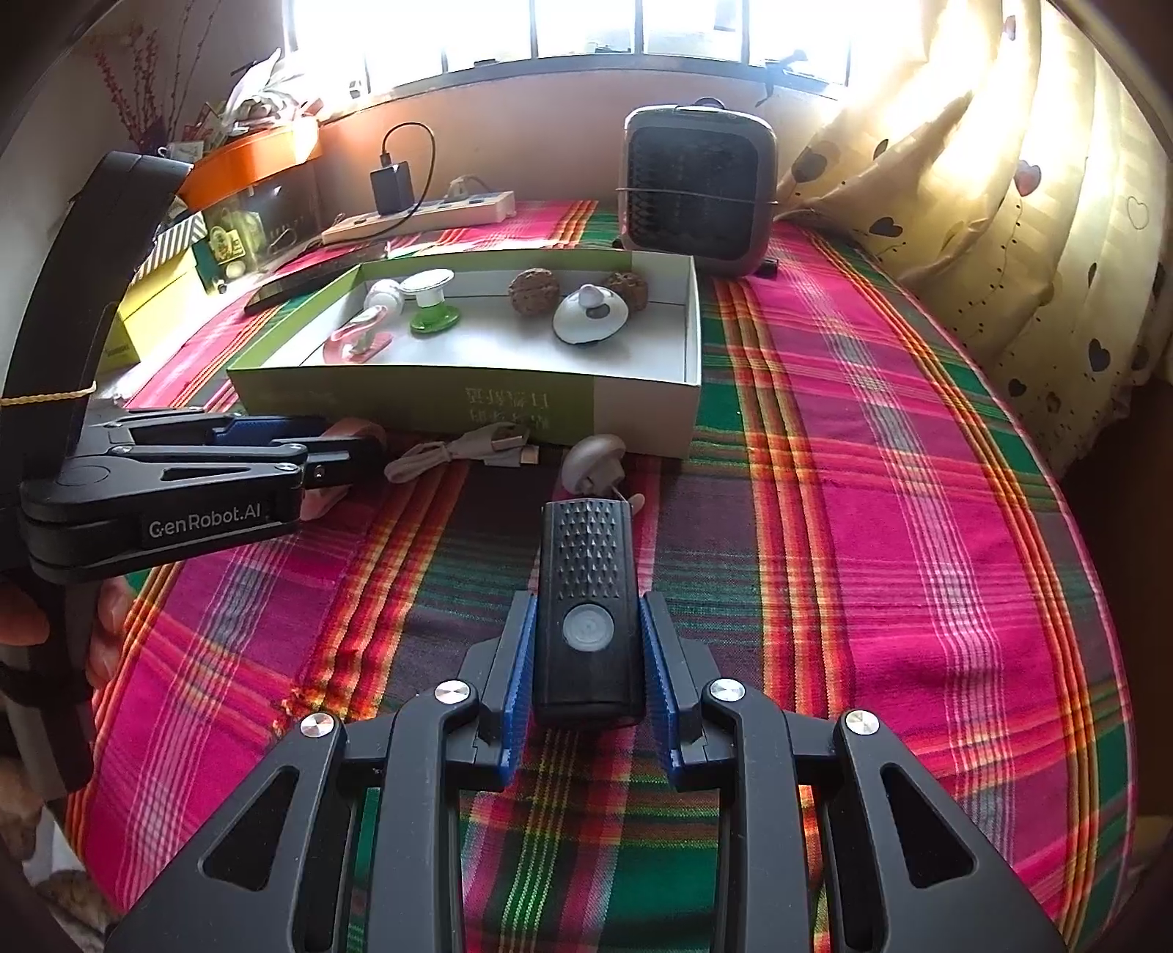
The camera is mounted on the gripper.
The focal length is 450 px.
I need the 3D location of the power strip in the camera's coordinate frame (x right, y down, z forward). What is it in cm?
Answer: (-9.8, -31.7, 42.5)
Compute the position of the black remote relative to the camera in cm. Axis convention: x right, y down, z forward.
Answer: (0.1, 3.9, 10.6)
